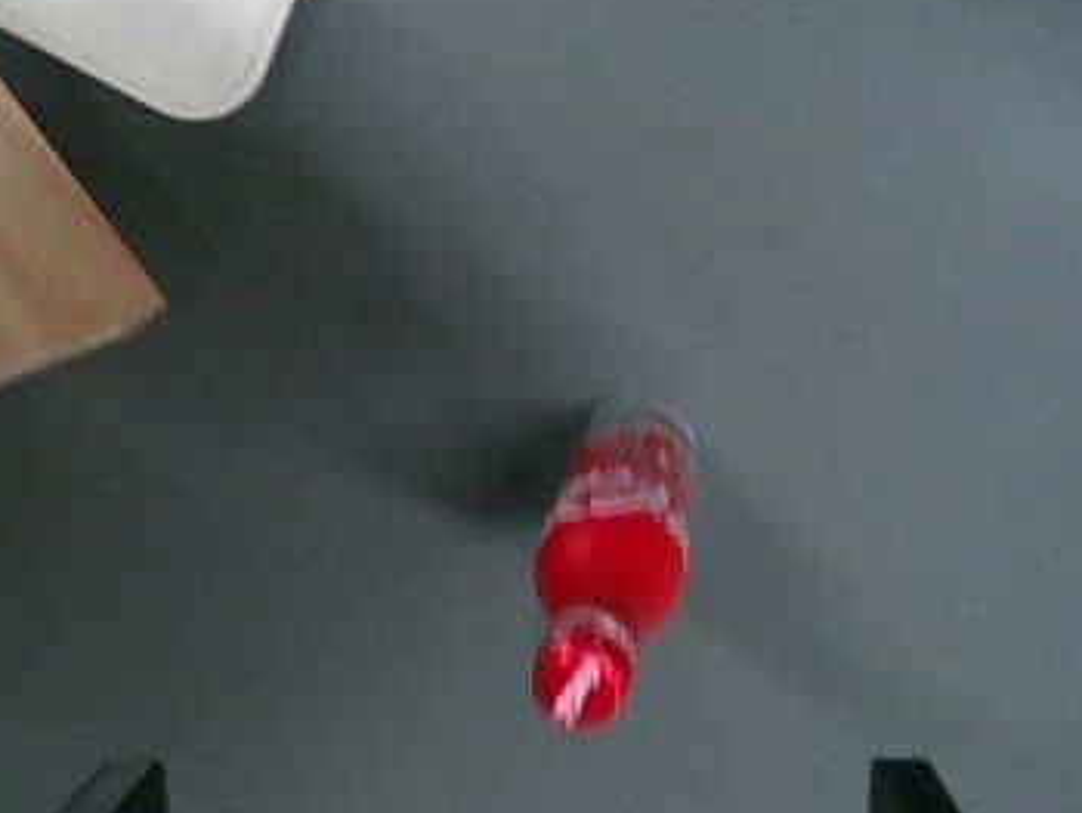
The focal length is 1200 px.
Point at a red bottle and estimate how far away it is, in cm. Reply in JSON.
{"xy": [610, 573], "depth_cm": 37.5}
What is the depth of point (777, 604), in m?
0.527
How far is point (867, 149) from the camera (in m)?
0.466
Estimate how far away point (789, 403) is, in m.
0.500
